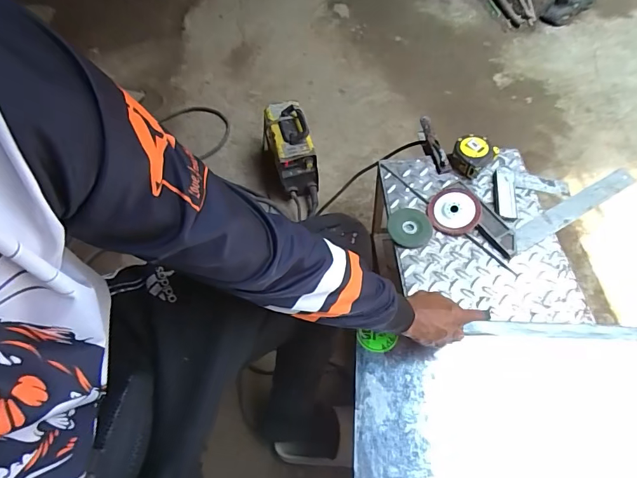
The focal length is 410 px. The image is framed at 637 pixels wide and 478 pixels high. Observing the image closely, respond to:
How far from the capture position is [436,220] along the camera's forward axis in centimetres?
78.7

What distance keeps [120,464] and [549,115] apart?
1.471 metres

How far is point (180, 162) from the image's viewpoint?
292mm

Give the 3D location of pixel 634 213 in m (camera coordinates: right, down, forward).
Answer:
(0.886, -0.070, 1.138)

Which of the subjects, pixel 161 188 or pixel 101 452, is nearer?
pixel 161 188

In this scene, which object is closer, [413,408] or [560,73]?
[413,408]

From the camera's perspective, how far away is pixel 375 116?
1.381 metres

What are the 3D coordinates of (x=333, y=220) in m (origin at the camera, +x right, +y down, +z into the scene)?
(0.021, -0.025, 0.556)

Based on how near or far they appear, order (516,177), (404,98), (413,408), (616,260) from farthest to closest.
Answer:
(404,98)
(616,260)
(516,177)
(413,408)

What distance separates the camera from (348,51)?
1506 mm

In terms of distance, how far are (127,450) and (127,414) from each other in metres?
0.033

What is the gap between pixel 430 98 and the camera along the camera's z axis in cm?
139.1

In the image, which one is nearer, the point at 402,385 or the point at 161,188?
the point at 161,188

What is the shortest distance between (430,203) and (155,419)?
0.602m

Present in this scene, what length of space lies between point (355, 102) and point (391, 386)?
105.2 cm

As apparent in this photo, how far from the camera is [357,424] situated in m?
0.610

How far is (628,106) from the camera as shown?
1.340m

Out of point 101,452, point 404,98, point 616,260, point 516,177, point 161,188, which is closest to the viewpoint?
point 161,188

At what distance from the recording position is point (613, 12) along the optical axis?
1618 mm

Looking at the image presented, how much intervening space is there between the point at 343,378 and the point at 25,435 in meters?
0.721

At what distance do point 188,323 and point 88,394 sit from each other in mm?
147

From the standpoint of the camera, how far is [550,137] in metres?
1.295

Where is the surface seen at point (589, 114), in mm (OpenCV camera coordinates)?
(890, -408, 1331)
